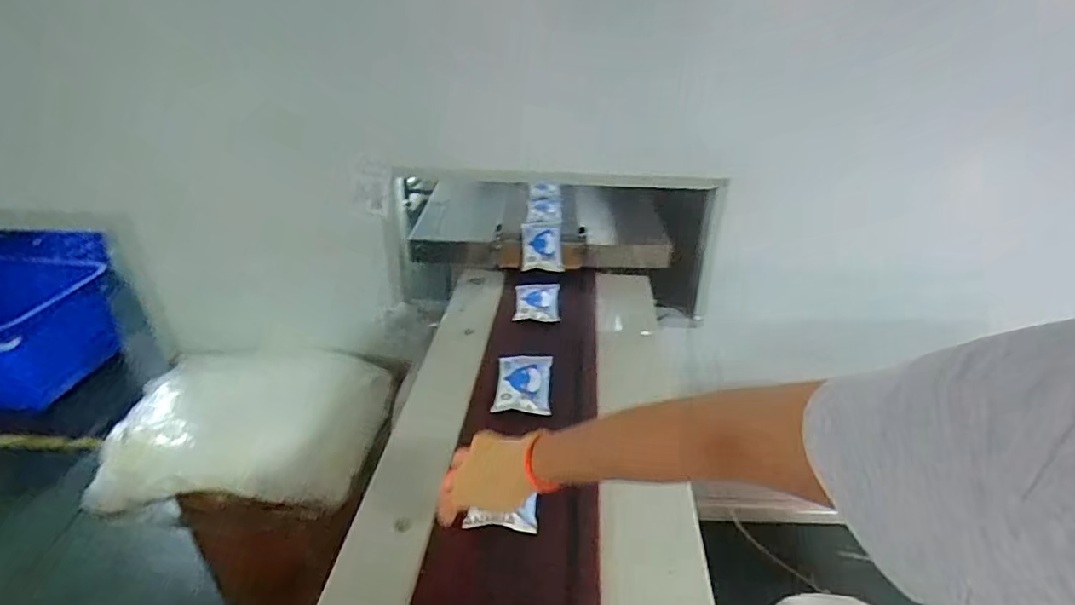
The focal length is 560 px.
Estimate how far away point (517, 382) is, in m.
0.898
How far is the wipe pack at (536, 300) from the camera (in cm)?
114.5
